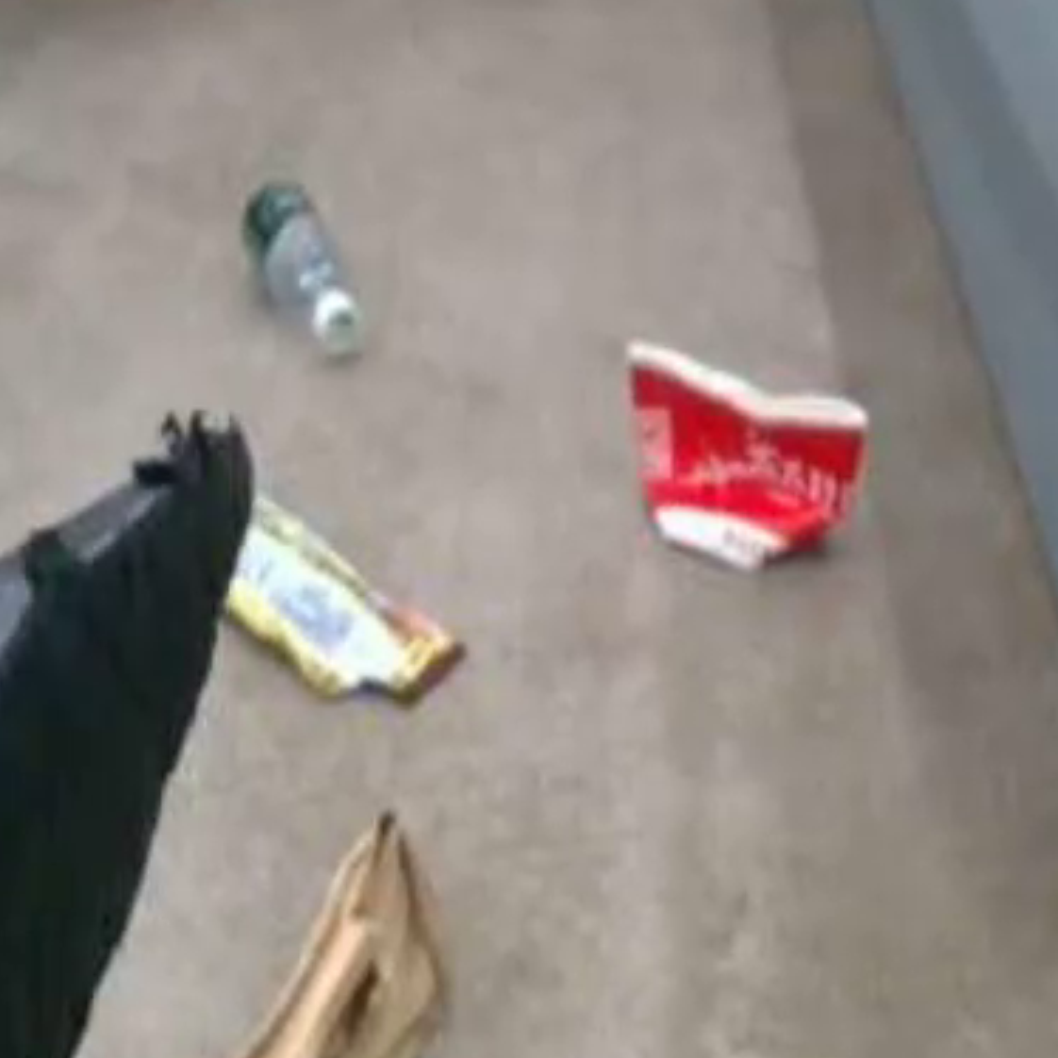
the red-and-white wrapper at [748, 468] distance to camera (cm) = 89.2
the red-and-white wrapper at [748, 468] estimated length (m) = 0.146
